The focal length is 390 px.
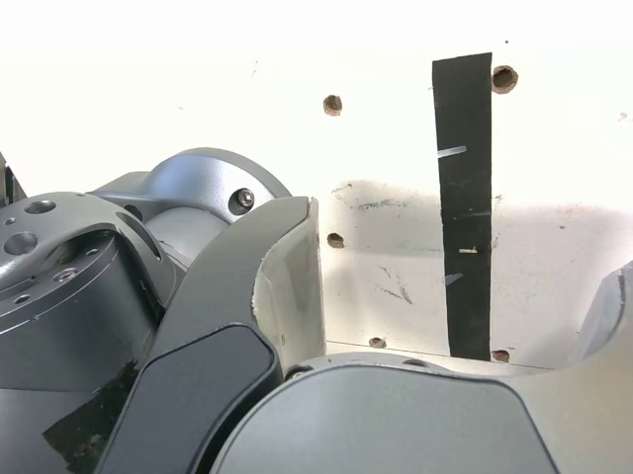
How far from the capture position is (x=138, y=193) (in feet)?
0.651

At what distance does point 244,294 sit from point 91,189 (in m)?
0.213

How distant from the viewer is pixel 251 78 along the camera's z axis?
0.170 meters

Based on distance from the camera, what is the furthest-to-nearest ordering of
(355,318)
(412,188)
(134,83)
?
(355,318) > (134,83) > (412,188)

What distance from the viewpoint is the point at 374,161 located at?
17.0 centimetres

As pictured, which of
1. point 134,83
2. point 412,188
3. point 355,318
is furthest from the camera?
point 355,318

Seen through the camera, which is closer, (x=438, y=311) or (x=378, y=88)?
(x=378, y=88)

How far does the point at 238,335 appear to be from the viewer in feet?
0.235

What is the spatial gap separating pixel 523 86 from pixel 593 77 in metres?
0.021

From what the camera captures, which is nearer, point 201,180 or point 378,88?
point 378,88

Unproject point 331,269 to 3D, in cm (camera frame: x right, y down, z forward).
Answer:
(1.0, 1.7, 21.0)

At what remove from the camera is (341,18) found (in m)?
0.145

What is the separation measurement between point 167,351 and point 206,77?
0.144 metres

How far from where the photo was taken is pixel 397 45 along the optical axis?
143 millimetres

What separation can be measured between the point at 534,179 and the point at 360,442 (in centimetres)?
13.7

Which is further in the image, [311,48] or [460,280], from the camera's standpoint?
[460,280]

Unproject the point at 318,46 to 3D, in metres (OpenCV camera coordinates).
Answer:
(0.002, -0.076, 0.153)

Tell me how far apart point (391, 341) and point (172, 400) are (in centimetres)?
17.6

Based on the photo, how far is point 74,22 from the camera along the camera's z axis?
0.186m

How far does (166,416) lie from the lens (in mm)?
61

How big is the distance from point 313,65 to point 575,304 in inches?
6.11

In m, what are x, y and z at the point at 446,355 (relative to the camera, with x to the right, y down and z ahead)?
(0.074, 0.066, 0.214)

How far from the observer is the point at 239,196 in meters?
0.189
